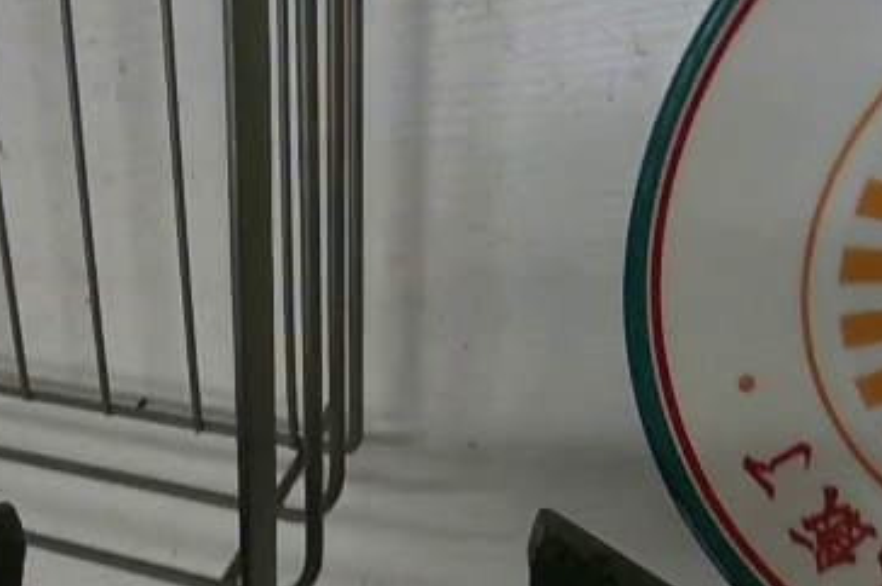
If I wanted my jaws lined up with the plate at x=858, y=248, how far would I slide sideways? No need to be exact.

The left-right offset of the plate at x=858, y=248 with respect to the end effector is 11 cm to the right.

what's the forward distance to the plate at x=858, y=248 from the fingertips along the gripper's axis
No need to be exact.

Along the gripper's pointing direction, the plate at x=858, y=248 lies ahead of the fingertips by 6 cm.

